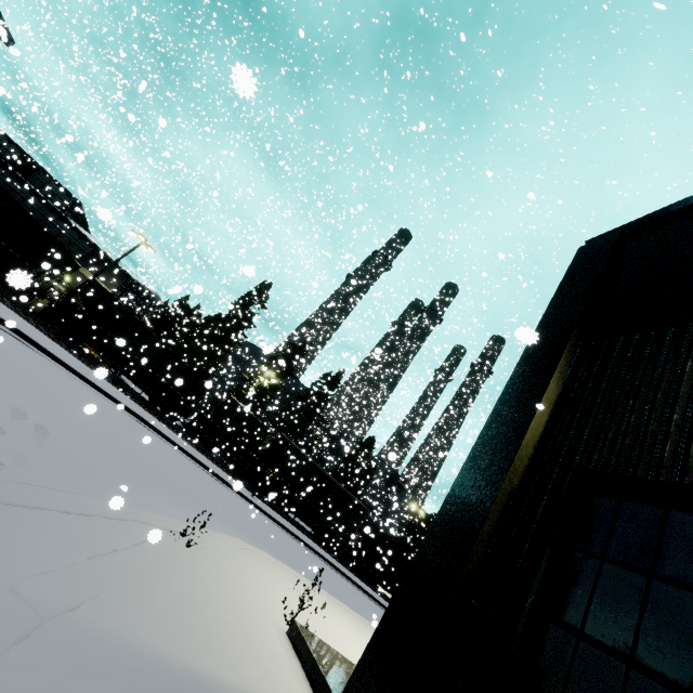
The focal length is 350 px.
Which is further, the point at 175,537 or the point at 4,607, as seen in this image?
the point at 175,537

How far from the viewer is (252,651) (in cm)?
364

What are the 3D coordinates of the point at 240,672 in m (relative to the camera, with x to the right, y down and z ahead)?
(-0.94, 2.92, 3.10)

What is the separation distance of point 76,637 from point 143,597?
1.03 m

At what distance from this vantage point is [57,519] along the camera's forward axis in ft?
10.2

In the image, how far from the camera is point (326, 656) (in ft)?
14.9

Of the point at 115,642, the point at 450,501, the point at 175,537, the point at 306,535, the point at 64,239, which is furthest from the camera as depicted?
the point at 64,239

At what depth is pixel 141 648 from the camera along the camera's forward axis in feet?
8.01

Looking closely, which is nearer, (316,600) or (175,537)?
(175,537)

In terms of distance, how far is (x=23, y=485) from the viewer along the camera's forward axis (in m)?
3.11

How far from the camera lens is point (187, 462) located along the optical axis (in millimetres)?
17047

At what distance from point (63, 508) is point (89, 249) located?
3782 cm

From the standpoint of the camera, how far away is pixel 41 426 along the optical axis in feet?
19.8

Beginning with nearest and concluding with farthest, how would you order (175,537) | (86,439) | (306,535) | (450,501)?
(450,501), (175,537), (86,439), (306,535)

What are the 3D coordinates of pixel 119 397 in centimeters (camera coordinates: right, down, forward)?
(-1127, 256, 1722)

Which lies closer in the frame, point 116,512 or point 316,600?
point 116,512

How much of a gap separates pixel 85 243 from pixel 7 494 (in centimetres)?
3842

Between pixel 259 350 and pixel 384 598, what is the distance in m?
30.7

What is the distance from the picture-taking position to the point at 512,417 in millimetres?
4387

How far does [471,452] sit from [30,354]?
14106 mm

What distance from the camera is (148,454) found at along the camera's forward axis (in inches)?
445

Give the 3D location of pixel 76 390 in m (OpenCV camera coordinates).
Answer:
(-9.28, 1.51, 11.90)

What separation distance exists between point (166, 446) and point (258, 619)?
14.0 meters
